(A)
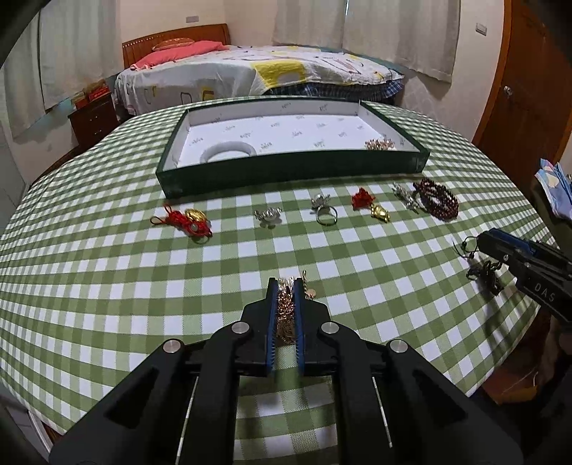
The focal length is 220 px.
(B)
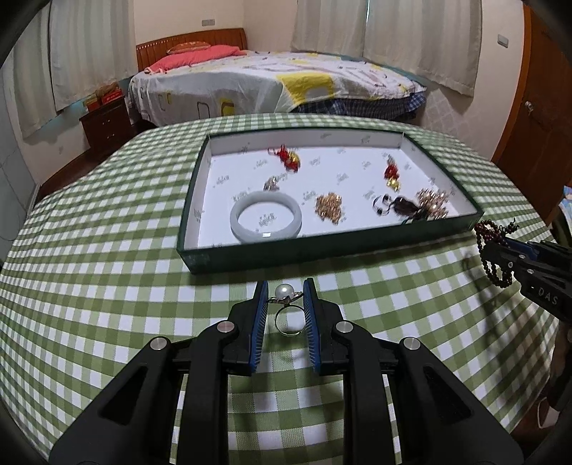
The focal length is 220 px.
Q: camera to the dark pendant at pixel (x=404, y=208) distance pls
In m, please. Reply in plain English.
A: Its depth is about 0.221 metres.
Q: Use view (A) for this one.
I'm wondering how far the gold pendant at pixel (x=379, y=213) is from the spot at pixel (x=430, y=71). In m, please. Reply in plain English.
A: The distance is about 1.705 metres.
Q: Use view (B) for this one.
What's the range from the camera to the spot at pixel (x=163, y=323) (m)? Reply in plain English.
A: 0.143 metres.
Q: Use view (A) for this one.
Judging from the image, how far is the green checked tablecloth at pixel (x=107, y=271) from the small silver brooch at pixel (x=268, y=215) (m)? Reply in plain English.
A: Somewhere around 0.158 metres.
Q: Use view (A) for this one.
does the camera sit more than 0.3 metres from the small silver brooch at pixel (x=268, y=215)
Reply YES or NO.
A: NO
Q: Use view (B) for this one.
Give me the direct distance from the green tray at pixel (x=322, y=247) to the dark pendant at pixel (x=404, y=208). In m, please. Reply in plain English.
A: Best guess: 0.122 metres.
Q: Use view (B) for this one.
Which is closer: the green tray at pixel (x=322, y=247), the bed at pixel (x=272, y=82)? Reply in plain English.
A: The green tray, I think.
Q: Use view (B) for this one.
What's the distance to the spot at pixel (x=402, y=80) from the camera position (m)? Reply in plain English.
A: It's roughly 1.057 metres from the lens.
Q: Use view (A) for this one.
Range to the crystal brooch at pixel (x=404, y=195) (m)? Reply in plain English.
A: That's 0.217 metres.
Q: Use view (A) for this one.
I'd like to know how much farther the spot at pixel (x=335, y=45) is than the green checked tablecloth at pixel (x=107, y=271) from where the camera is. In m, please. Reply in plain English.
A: By about 1.200 metres.
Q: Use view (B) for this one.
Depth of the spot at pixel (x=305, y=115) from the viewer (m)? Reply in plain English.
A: The camera is 0.481 metres from the spot at pixel (x=305, y=115).
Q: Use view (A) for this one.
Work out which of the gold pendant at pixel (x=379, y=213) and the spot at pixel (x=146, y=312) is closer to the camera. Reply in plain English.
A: The closer one is the spot at pixel (x=146, y=312).
